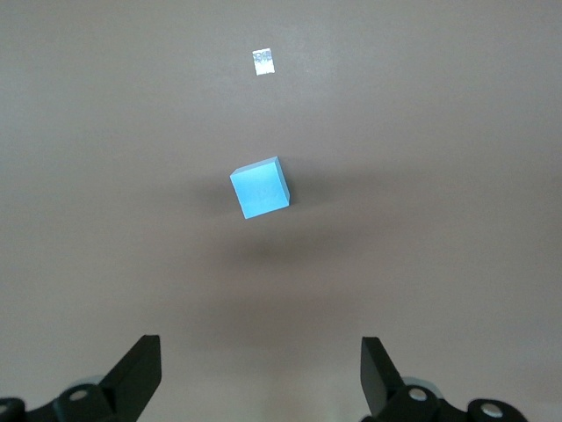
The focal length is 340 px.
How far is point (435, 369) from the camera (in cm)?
57.4
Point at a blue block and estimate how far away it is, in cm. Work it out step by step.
Position in the image: (258, 182)
Edges: (252, 163), (268, 212)
Apparent size = sqrt((268 - 252)**2 + (212 - 163)**2) = 52 px
True size ~ 6.6 cm
Depth = focal length * true size / apparent size = 340 * 6.6 / 52 = 43.2 cm
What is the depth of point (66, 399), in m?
0.101
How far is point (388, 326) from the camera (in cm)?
55.1
